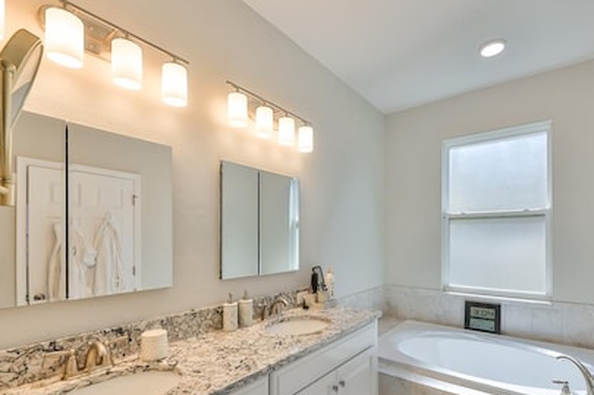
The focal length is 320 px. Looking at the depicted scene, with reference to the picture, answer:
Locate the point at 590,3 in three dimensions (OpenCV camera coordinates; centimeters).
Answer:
(162, -105, 170)

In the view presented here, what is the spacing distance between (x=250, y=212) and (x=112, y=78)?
2.80 feet

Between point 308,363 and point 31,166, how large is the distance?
4.01 ft

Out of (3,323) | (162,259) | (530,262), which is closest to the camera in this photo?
(3,323)

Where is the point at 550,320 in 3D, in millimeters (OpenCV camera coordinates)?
(1945, 946, 2199)

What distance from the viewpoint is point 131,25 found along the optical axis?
4.61ft

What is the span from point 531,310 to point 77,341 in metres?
2.86

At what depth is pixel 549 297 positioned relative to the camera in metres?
2.25

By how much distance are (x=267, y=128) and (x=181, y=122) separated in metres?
0.48

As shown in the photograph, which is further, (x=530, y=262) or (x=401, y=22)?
(x=530, y=262)

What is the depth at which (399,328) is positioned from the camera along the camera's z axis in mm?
2633

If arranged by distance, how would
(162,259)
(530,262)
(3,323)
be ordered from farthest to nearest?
1. (530,262)
2. (162,259)
3. (3,323)

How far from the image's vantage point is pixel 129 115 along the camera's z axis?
53.8 inches

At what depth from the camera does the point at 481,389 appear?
5.36 feet

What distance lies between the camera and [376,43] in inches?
84.5

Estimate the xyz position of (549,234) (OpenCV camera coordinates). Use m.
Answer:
(1.98, 0.30, 2.30)

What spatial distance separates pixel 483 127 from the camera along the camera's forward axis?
266 cm

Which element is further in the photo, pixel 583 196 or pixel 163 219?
pixel 583 196

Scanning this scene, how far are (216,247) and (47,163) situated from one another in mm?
737

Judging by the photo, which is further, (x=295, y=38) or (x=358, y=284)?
(x=358, y=284)

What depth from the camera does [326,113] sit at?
2453 millimetres

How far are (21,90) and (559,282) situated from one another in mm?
3096

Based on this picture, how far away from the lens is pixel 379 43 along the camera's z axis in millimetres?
2144
